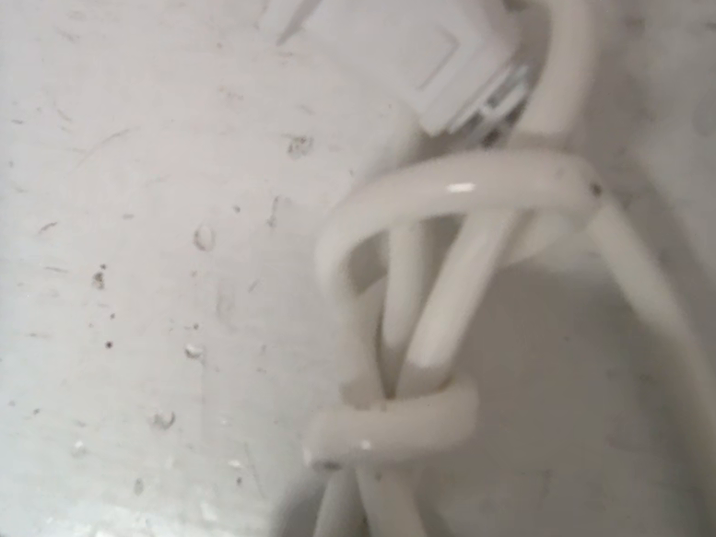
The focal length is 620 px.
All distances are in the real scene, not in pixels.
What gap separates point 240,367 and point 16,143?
2.11 inches

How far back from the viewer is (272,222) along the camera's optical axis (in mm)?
102

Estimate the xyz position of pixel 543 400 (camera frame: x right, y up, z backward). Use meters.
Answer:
(0.029, -0.019, -0.096)

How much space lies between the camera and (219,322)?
0.104 metres

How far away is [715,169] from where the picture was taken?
0.303ft

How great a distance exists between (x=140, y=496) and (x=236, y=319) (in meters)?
0.033

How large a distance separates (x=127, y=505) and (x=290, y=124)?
66mm

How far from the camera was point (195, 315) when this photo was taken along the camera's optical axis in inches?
4.10

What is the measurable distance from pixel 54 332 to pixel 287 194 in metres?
0.046

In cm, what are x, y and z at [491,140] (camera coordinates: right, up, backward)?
(1.8, 1.6, -8.1)

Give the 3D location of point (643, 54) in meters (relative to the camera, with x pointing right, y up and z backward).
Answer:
(0.044, 0.031, -0.093)

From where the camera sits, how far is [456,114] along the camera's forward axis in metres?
0.077

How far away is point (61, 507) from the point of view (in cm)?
10.9

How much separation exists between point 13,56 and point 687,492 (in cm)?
12.8

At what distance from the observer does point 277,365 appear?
4.04 inches

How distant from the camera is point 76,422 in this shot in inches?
4.25

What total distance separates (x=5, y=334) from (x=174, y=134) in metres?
0.045

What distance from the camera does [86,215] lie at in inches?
4.19
